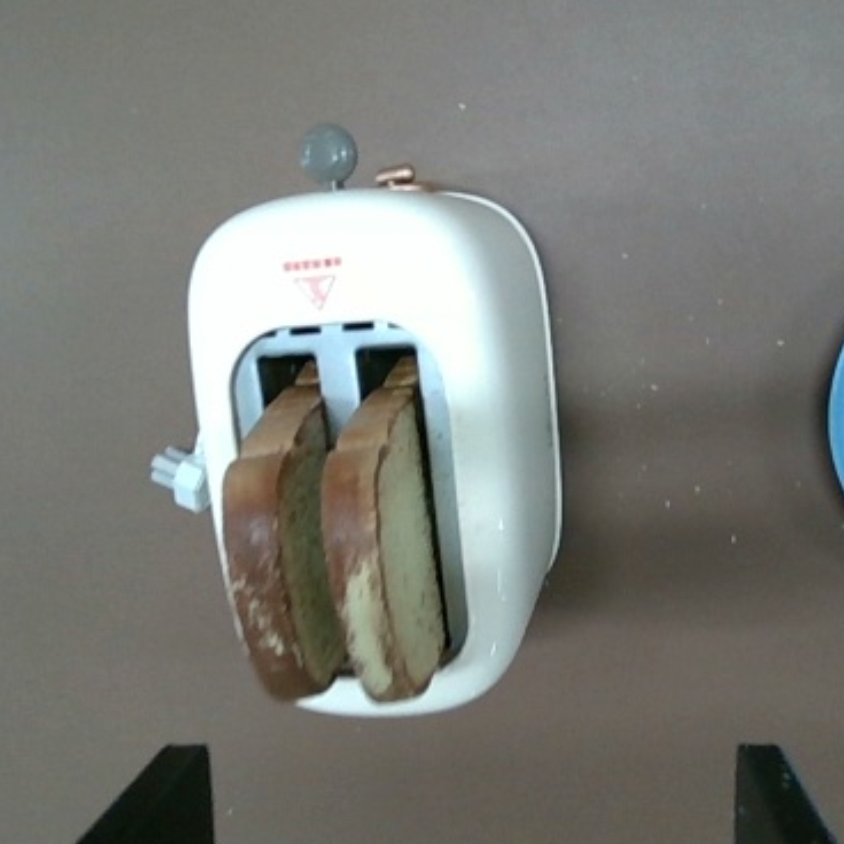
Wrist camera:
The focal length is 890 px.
The forward offset of the bread slices from the gripper's fingertips along the approach axis is 12.9 centimetres.
The left/right displacement of the bread slices relative to the tool tip is 5.4 centimetres left.
